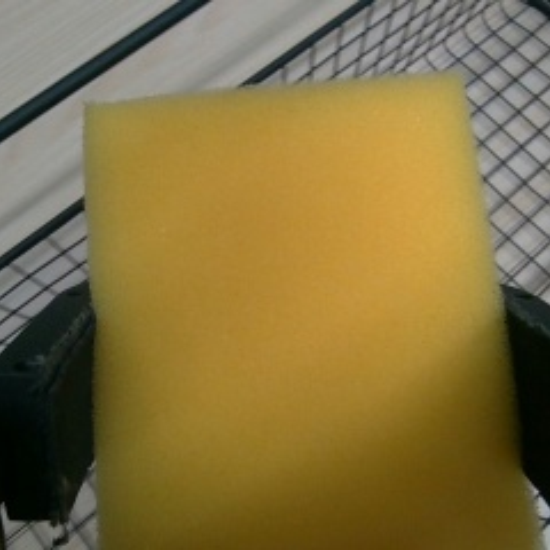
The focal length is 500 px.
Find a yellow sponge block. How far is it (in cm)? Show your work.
Location: (305, 399)
Endpoints: (100, 328), (501, 311)
Size in the image = √((501 − 100)² + (328 − 311)²) = 401 px
Real size ≈ 6.7 cm
Depth = focal length × real size / size in the image = 500 × 6.7 / 401 = 8.4 cm
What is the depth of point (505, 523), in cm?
7.9
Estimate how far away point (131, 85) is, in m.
0.24
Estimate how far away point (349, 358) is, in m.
0.08
